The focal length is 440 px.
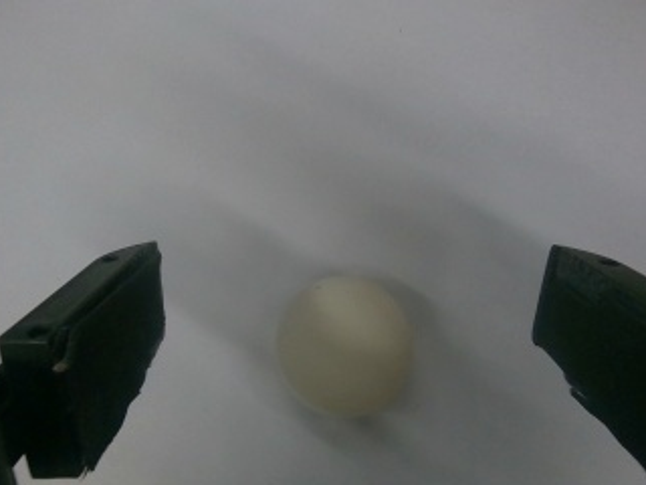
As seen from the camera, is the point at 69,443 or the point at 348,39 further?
the point at 348,39

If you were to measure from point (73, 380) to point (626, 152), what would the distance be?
19.1 cm

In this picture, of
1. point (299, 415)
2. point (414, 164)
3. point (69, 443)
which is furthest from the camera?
point (414, 164)

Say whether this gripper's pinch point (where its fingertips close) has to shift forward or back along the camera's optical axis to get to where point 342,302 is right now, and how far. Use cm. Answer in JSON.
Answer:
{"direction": "forward", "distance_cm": 3.9}

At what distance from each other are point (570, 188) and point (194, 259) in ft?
0.457

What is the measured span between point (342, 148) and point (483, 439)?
11.1 centimetres

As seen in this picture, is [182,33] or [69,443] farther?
[182,33]

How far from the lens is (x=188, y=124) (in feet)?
0.558

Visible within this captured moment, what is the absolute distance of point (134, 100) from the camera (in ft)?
0.567

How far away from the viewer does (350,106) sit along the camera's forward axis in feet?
0.565

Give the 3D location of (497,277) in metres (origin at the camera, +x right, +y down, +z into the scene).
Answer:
(0.061, 0.012, 0.155)

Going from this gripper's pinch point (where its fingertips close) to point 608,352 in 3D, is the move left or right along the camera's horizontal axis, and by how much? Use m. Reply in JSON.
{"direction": "right", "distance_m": 0.044}

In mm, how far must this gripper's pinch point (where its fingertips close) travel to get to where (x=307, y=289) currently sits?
43

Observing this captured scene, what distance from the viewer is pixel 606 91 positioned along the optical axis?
174 millimetres

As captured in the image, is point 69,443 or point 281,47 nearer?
point 69,443

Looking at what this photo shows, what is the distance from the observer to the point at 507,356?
5.86 inches

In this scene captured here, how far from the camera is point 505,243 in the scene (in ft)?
0.520

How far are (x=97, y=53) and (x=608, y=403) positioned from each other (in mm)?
205

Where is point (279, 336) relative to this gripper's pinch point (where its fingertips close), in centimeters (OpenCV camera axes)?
(-1.9, 2.6, 3.7)

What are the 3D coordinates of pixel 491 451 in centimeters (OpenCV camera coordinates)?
(5.4, 6.7, 14.1)

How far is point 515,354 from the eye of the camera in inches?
5.87

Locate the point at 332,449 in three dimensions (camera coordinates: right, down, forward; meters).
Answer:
(0.003, 0.067, 0.141)

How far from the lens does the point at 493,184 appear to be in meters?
0.164

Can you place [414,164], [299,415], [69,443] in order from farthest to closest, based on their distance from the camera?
[414,164]
[299,415]
[69,443]

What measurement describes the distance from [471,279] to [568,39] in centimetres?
10.9

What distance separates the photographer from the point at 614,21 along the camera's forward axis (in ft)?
0.599

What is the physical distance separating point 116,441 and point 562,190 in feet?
0.586
